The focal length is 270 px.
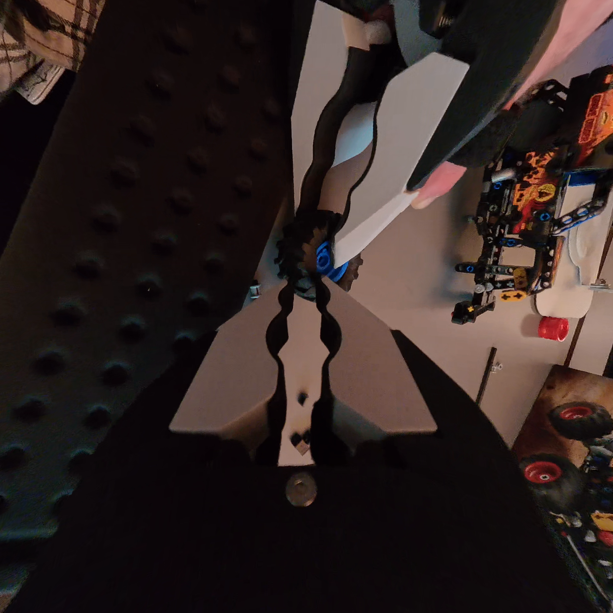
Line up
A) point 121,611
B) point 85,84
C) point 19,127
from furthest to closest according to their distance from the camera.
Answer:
point 19,127 > point 85,84 > point 121,611

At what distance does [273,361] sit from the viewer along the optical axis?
8.1 cm

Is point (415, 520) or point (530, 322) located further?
point (530, 322)

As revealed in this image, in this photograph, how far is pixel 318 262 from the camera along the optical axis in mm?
153

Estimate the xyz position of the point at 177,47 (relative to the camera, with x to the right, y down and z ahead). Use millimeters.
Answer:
(-58, -115, 117)

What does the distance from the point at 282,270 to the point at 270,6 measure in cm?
13.1

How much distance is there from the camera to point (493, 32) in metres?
0.08

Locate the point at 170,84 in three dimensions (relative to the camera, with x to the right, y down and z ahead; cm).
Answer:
(-6.1, -10.0, 11.8)

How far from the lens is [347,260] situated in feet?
0.51

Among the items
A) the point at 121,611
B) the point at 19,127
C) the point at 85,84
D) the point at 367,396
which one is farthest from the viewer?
the point at 19,127

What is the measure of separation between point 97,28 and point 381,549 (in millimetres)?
189

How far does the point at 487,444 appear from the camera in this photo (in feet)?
0.20

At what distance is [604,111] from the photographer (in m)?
0.16

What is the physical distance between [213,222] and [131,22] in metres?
0.08

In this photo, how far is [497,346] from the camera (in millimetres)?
314

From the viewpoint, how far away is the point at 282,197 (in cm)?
15.1

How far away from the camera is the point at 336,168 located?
18.4cm

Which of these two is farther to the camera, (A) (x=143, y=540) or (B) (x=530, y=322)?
(B) (x=530, y=322)

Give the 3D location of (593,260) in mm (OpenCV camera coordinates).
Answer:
(414, -66, 387)

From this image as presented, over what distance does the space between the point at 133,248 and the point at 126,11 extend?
96mm

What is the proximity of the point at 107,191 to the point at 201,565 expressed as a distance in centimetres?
13.5

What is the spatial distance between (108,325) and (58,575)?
100 mm

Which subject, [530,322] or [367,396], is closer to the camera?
[367,396]
